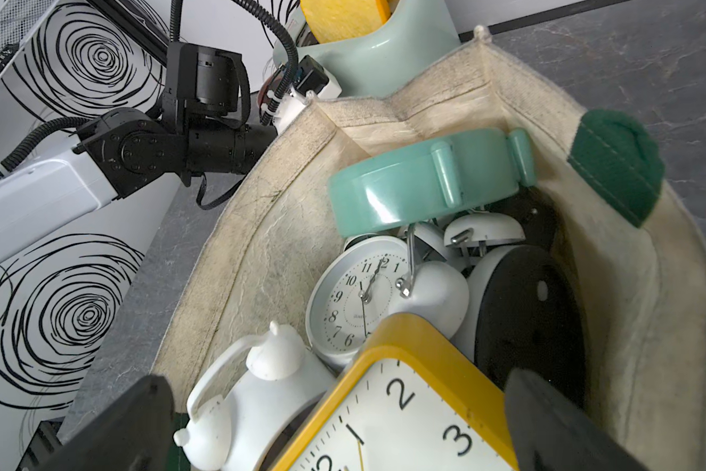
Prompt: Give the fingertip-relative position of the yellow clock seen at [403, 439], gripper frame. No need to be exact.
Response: Right: 0.03m / down: 0.07m / forward: 0.03m

